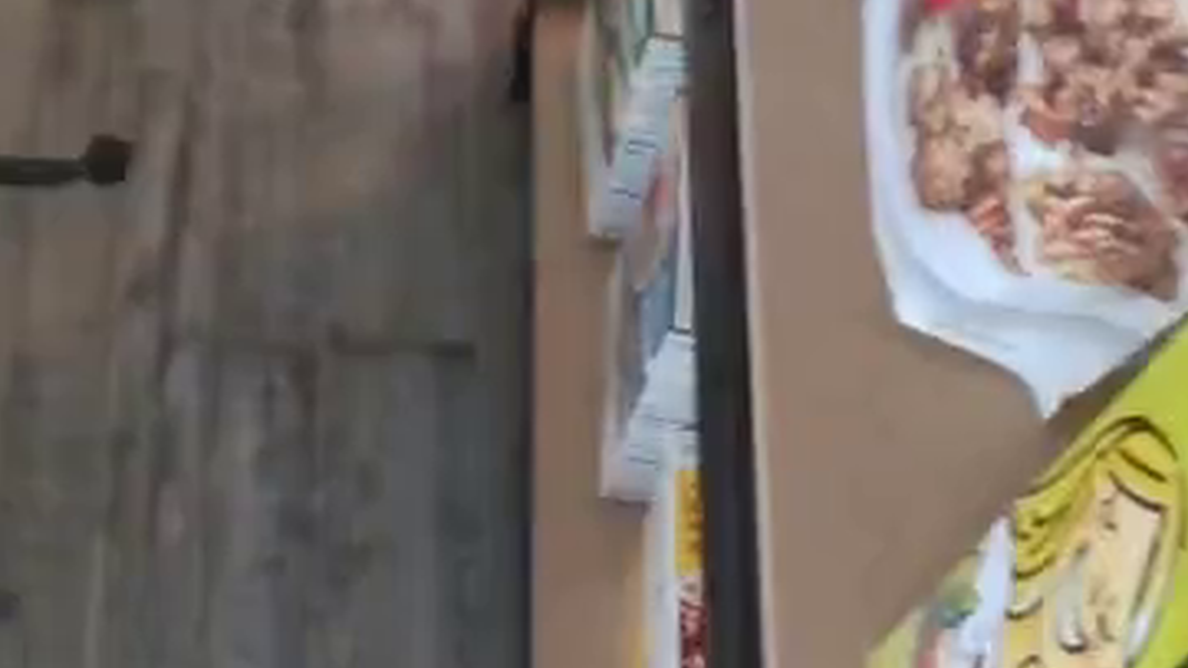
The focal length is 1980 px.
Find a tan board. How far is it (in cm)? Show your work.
Position in the image: (814, 284)
Edge pixels: (754, 419), (1030, 407)
Size in pixels = √((1030 − 754)² + (419 − 407)²) = 276 px
Actual size ≈ 5.3 cm
Distance from the camera = focal length × actual size / size in pixels = 1980 × 5.3 / 276 = 38.0 cm
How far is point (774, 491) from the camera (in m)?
0.361
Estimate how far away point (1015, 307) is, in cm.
35.4
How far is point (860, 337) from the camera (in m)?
0.376
